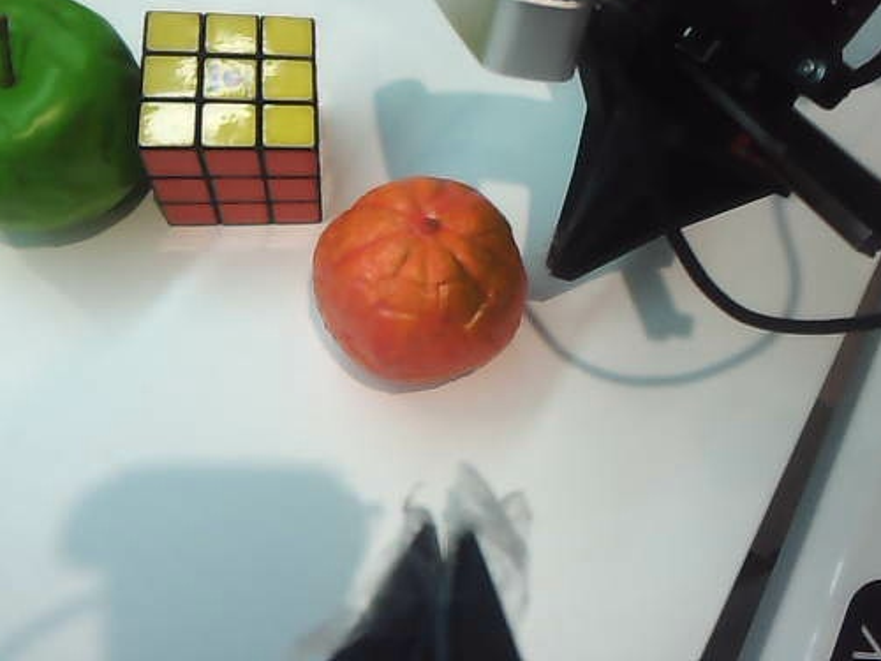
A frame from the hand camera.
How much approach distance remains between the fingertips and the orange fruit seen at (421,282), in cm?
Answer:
14.8 centimetres.
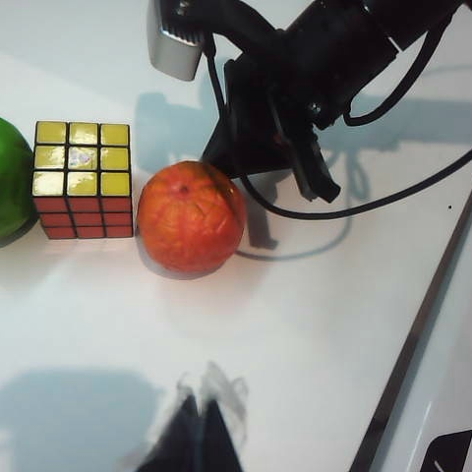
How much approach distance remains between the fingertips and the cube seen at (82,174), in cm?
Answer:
19.2 centimetres.
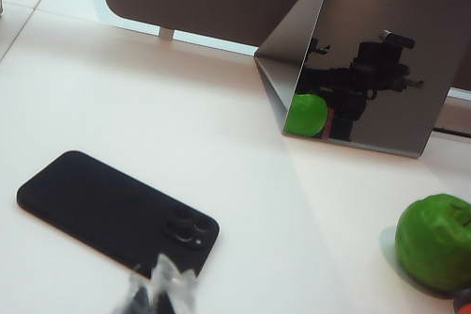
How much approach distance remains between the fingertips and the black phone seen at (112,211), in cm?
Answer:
21.6 centimetres.
